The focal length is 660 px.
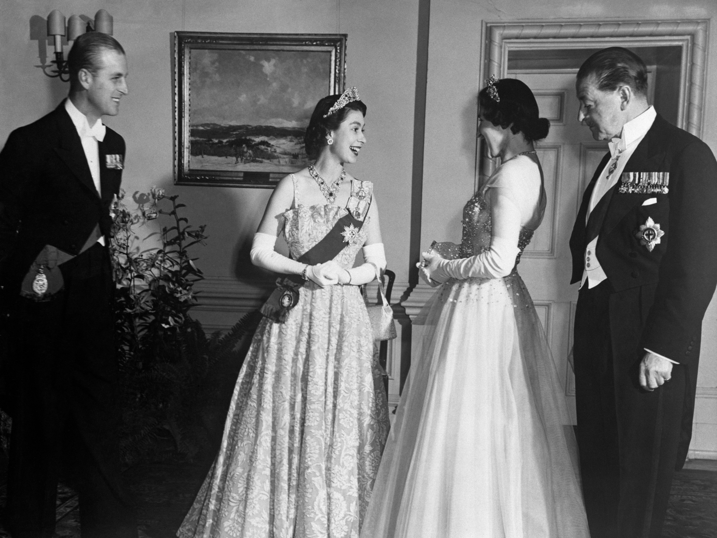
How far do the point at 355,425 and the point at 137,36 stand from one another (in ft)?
8.55

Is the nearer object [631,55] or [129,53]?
[631,55]

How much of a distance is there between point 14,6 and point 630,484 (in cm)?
386

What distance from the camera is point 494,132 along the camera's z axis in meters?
2.30

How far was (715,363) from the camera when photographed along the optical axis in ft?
11.5

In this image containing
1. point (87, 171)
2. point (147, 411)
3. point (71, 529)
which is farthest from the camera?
point (147, 411)

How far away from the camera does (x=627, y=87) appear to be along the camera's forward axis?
1.86 m

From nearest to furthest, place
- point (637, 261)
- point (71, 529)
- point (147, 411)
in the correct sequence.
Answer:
1. point (637, 261)
2. point (71, 529)
3. point (147, 411)

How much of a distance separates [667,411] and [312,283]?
1.28 m

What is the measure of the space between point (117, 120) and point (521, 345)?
2.69m

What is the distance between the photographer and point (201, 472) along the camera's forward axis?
3.25m

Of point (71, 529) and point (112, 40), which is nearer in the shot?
point (112, 40)

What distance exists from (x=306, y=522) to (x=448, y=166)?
2026 millimetres

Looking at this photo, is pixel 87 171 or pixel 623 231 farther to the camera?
pixel 87 171

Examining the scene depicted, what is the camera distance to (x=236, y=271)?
379 cm

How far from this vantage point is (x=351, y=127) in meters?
2.53

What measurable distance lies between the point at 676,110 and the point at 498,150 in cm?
162

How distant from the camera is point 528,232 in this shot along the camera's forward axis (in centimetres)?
231

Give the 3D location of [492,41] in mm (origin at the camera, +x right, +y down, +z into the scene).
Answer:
(709, -1204, 3500)

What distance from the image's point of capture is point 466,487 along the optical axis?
6.70 feet

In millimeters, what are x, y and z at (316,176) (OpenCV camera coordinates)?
(-163, -360, 2574)

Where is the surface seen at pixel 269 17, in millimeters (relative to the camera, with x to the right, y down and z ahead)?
(-493, -1397, 3674)

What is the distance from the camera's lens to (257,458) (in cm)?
236
